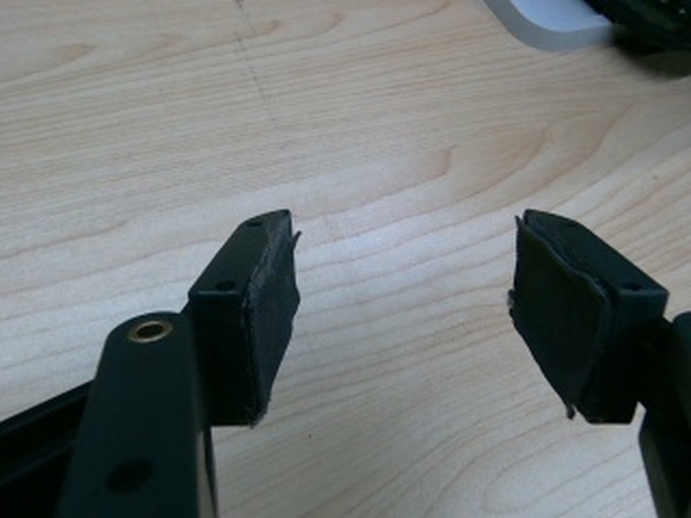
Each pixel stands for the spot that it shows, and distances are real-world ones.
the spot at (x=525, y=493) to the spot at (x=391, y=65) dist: 190 millimetres
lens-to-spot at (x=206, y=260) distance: 167 millimetres
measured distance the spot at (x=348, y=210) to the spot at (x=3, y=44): 164 millimetres
